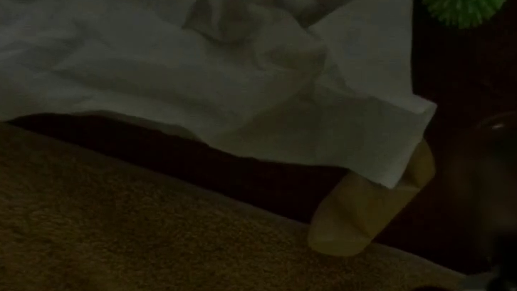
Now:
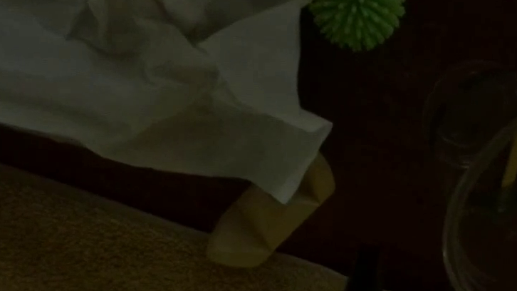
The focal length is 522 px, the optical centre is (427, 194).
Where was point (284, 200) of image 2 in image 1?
[390, 185]
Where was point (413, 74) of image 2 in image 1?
[510, 53]
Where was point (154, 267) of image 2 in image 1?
[255, 259]
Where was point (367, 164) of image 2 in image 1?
[461, 149]
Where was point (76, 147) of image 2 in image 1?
[184, 139]
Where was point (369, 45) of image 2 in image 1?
[478, 20]
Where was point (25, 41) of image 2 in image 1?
[143, 32]
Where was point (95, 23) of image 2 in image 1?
[208, 11]
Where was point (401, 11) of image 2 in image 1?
out of view
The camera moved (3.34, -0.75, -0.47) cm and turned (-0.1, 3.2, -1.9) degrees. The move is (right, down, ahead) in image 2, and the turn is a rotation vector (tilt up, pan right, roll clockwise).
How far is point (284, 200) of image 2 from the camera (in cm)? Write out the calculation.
Match in image 1: (390, 185)
Lens distortion: small
With the camera's turn undone = (390, 185) rotated by (0.1, -3.2, 1.9) degrees = (361, 182)
Shift in x = 361 − 284 = 77 px
Pixels from centre = 361 − 427 = -66 px
Depth = (focal length × move right − pixels from centre × move ahead) ÷ shift = (522 × 3.34 − (-66) × (-0.47)) ÷ 77 = (1743.48 − 31.02) ÷ 77 = 1712.46 ÷ 77 = 22.2 cm
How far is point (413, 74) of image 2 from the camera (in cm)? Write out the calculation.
Match in image 1: (510, 53)
Lens distortion: small
With the camera's turn undone = (510, 53) rotated by (0.1, -3.2, 1.9) degrees = (485, 55)
Shift in x = 485 − 413 = 72 px
Pixels from centre = 485 − 427 = 58 px
Depth = (focal length × move right − pixels from centre × move ahead) ÷ shift = (522 × 3.34 − 58 × (-0.47)) ÷ 72 = (1743.48 − (-27.26)) ÷ 72 = 1770.74 ÷ 72 = 24.6 cm
